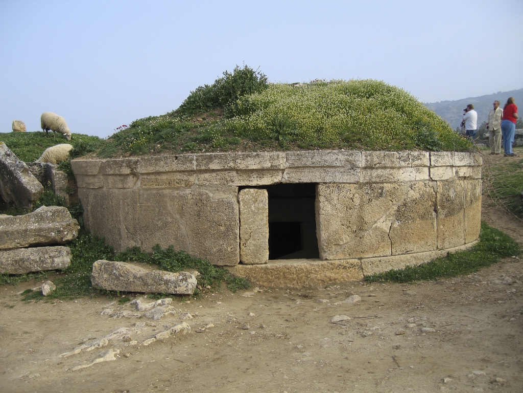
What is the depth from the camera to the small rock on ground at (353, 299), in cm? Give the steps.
Edges: (343, 301), (360, 297)
Real span parallel to the image plane ≈ 22.2 cm
Span in the image = √((360 − 343)² + (301 − 297)²) = 17 px
Focal length ≈ 410 px
Depth = focal length × real span / span in the image = 410 × 22.2 / 17 = 535.4 cm
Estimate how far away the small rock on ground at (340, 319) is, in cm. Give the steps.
Edges: (330, 321), (350, 318)
Real span parallel to the image plane ≈ 23.2 cm
Span in the image = √((350 − 330)² + (321 − 318)²) = 20 px
Depth = focal length × real span / span in the image = 410 × 23.2 / 20 = 475.6 cm
